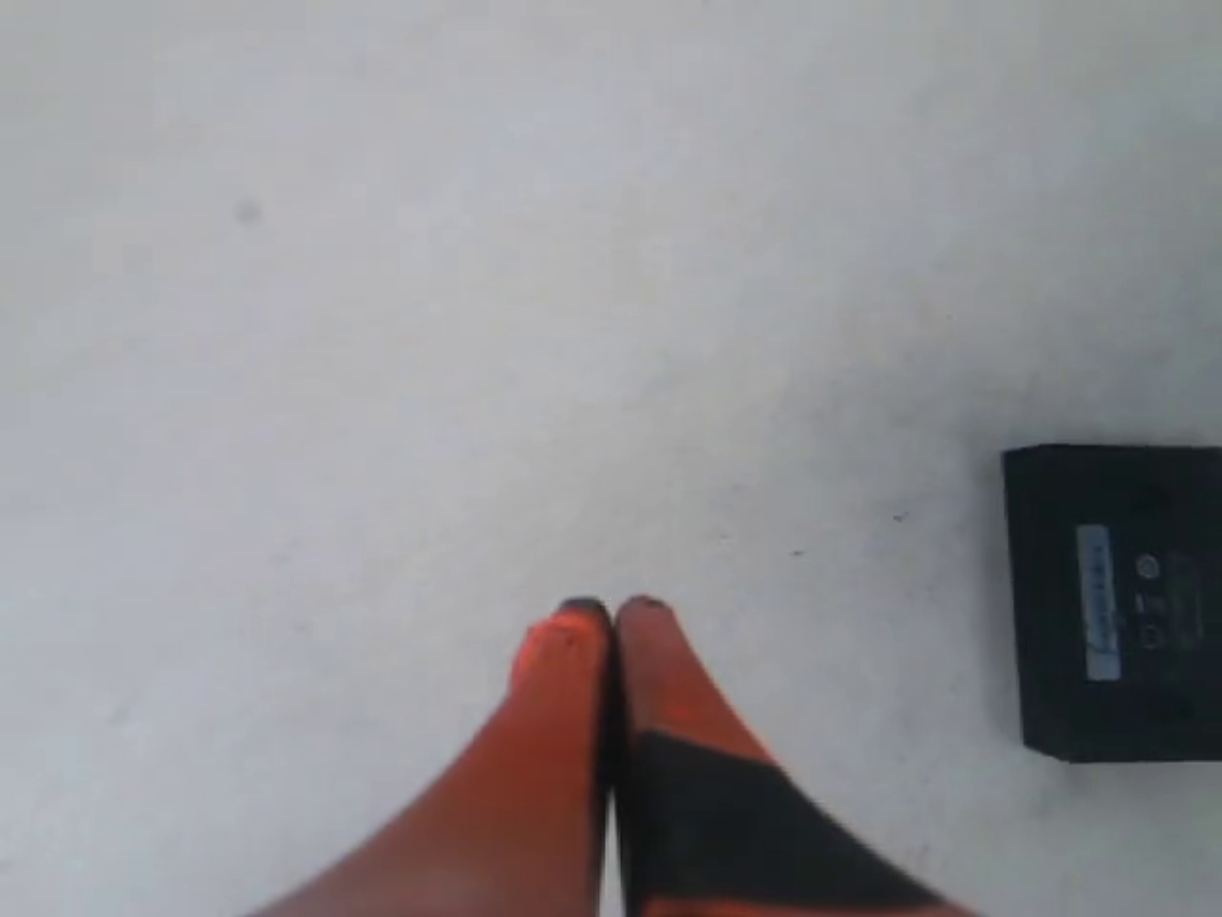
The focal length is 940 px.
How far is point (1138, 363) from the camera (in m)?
0.295
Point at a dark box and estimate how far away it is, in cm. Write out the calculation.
Pixel: (1114, 524)
Edges: (1113, 447), (1113, 761)
Span in the image = 761 − 447 = 314 px
Physical span ≈ 8.4 cm
Depth = focal length × physical span / span in the image = 940 × 8.4 / 314 = 25.1 cm
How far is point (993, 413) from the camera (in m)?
0.287
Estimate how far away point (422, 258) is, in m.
0.267
